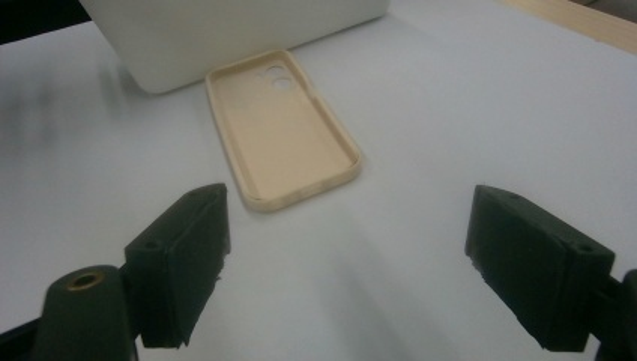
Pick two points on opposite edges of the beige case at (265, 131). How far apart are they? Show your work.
Real size ≈ 8.4 cm
Opposite edges: (225, 148), (328, 107)
Apparent size = sqrt((328 - 225)^2 + (148 - 107)^2) = 111 px
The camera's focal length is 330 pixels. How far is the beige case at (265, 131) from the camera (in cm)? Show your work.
Depth = focal length * real size / apparent size = 330 * 8.4 / 111 = 25.0 cm
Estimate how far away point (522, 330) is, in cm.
15.2
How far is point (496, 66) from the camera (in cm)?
27.6
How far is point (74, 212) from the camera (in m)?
0.222
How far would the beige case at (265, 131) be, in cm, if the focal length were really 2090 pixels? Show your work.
Depth = focal length * real size / apparent size = 2090 * 8.4 / 111 = 158.2 cm
